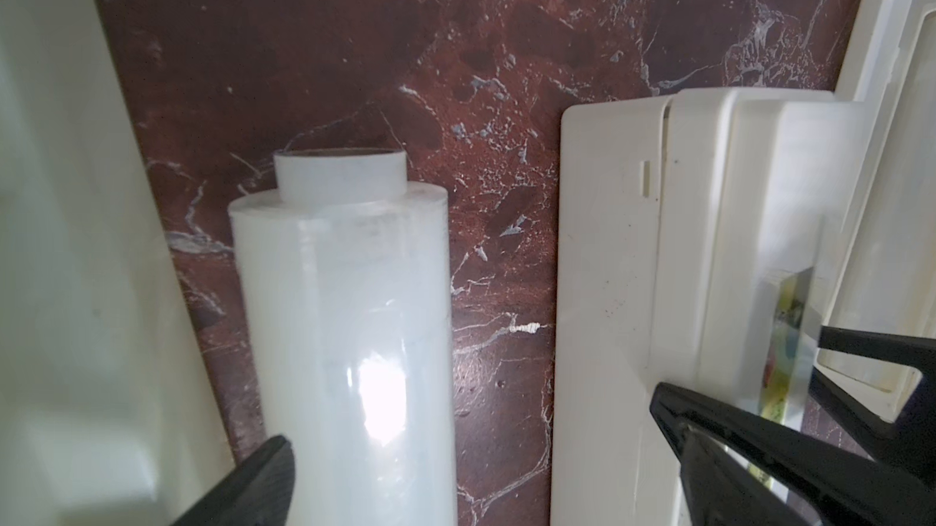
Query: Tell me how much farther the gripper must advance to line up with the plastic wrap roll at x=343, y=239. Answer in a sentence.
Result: The forward distance from the fingertips along the approach axis to the plastic wrap roll at x=343, y=239 is 3.3 centimeters.
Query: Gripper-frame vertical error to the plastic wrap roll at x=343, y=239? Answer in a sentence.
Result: In the tool frame, the vertical correction needed to align with the plastic wrap roll at x=343, y=239 is 3.7 centimeters up.
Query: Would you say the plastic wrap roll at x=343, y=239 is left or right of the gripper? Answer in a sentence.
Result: Measured against the claw, the plastic wrap roll at x=343, y=239 lies left.
